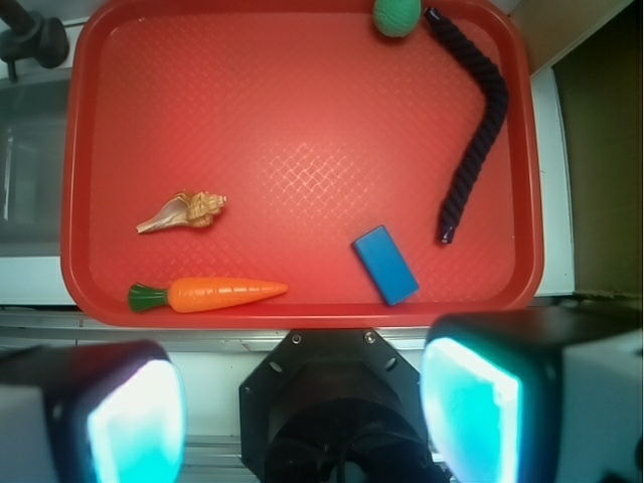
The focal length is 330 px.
**Question:** Camera-to-point <595, 205> range?
**Answer:** 0.274 m

**Question:** What is the distance between point <595, 205> and point <155, 53>, measured point to point?
**Answer:** 0.419 m

**Question:** Work out how far point <146, 125> is from the camera's viewpoint.
**Answer:** 0.286 m

**Question:** camera to point <155, 53> distance pls
**Answer:** 0.291 m

